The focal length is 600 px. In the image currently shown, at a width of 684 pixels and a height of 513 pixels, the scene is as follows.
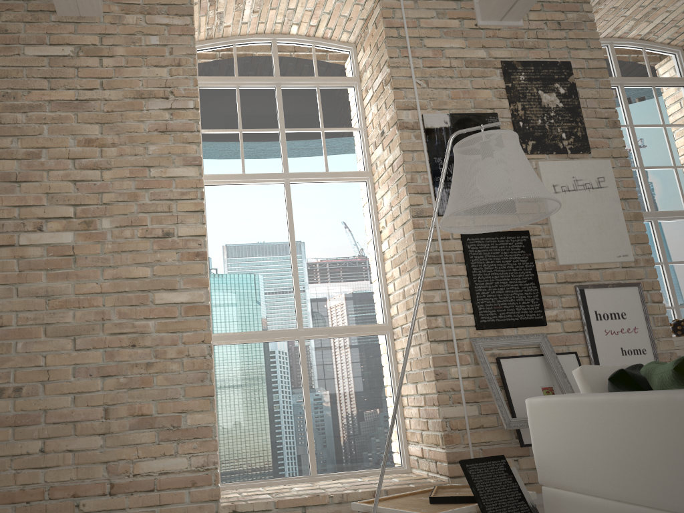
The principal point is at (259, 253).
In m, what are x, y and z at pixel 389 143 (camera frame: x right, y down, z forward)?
(0.99, -0.84, 4.52)

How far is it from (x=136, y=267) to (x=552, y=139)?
10.4 feet

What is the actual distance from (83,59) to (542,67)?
3447mm

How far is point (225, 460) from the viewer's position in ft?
13.9

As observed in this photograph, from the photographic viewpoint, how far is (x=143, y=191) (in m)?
3.96

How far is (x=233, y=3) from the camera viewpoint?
4.65 m

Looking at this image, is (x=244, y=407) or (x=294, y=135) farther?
(x=294, y=135)

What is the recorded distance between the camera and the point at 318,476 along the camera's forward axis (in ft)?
14.1

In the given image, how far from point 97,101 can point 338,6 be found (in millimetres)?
2097

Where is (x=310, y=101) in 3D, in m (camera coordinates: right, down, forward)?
(0.43, -1.29, 5.07)

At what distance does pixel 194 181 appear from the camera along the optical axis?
158 inches

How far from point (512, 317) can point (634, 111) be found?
2845mm

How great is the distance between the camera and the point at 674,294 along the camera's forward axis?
5019 mm

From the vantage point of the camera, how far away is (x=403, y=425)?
14.5ft

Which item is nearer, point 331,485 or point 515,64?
point 331,485

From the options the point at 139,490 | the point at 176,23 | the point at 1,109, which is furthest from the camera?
the point at 176,23

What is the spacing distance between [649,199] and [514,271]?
2.09 meters

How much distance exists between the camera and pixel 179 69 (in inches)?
166

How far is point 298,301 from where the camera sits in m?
4.59

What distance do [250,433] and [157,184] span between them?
190 centimetres

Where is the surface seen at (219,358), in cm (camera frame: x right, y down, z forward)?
(-30, 78, 443)

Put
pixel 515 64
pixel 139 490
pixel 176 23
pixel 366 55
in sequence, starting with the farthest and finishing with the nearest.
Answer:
1. pixel 366 55
2. pixel 515 64
3. pixel 176 23
4. pixel 139 490

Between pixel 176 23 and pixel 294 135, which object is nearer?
pixel 176 23
